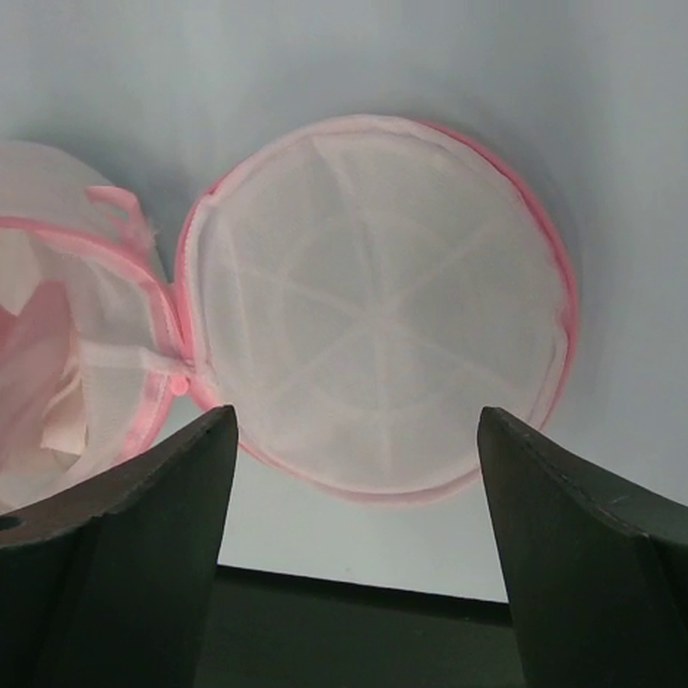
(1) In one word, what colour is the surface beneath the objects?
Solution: White
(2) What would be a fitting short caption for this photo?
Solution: Open mesh bag with pink trim
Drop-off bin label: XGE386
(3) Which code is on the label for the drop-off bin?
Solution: XGE386
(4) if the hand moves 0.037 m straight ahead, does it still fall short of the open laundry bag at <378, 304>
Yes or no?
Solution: yes
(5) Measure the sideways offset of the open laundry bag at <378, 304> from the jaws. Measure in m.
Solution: right 0.009 m
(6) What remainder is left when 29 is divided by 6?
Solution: Dividing 29 by 6 leaves a remainder of 5.
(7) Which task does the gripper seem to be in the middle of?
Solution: Handling a mesh laundry bag
